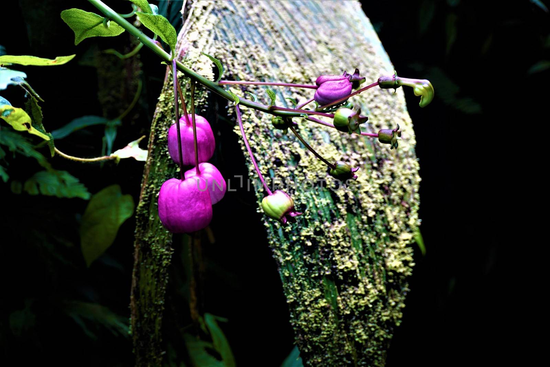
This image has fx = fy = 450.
| the green seed pod at column 279, row 206 → the vine stem at column 177, row 118 length (millimetres) | 45 |
| the vine stem at column 177, row 118 measured length (millimetres) | 41 |
| the green seed pod at column 279, row 206 real width (millimetres) | 10 |
